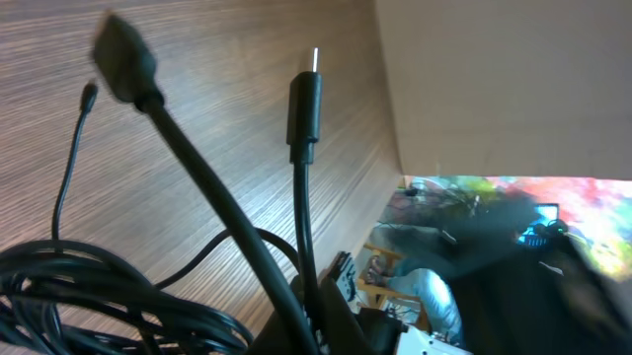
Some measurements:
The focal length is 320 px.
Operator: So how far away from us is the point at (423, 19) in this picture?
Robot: Approximately 0.720 m
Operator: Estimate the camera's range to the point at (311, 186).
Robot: Approximately 0.562 m
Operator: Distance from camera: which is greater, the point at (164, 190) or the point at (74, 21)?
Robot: The point at (164, 190)
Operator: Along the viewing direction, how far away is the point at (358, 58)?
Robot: Approximately 0.691 m
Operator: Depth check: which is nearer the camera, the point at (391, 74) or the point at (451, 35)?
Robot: The point at (451, 35)
